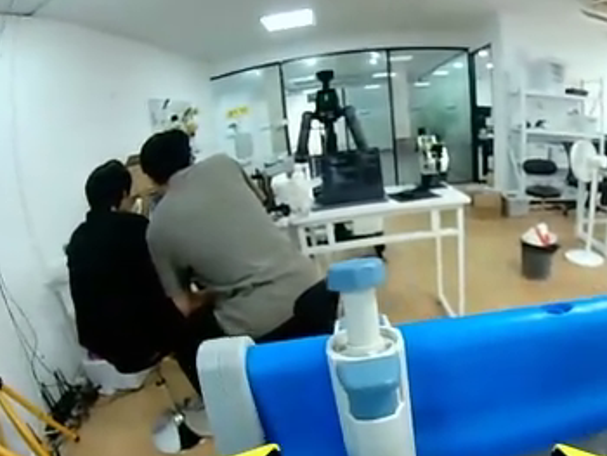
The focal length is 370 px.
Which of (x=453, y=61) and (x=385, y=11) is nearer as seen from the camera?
(x=385, y=11)

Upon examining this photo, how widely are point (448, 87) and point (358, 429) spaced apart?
587.2cm

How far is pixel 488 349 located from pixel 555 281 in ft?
8.242

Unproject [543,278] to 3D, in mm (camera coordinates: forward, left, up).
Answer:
(2084, -1598, -286)

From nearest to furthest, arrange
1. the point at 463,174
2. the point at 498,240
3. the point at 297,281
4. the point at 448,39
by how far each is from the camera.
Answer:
the point at 297,281 → the point at 498,240 → the point at 448,39 → the point at 463,174

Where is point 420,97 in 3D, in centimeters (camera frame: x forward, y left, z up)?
(522.8, -162.5, 205.7)

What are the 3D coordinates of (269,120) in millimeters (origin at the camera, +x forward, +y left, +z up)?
(5579, 594, 1669)

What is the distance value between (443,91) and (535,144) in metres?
1.916

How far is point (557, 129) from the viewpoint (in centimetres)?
366.2

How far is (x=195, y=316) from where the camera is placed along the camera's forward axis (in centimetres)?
127.8

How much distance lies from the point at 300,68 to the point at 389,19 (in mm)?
1521

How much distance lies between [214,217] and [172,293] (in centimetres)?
32.3

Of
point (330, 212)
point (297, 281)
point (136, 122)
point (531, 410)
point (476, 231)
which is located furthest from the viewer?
point (136, 122)

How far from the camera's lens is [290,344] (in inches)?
5.65

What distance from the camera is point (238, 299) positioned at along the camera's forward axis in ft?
3.605

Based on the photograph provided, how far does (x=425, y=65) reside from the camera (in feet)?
16.639

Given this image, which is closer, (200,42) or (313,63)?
(200,42)

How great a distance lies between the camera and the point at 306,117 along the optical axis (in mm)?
2906

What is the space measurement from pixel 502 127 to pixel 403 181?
6.131 ft

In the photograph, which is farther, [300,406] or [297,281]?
[297,281]

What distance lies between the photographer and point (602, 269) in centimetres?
205.1

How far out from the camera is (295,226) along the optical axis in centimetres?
160.8

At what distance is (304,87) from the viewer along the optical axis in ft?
17.891
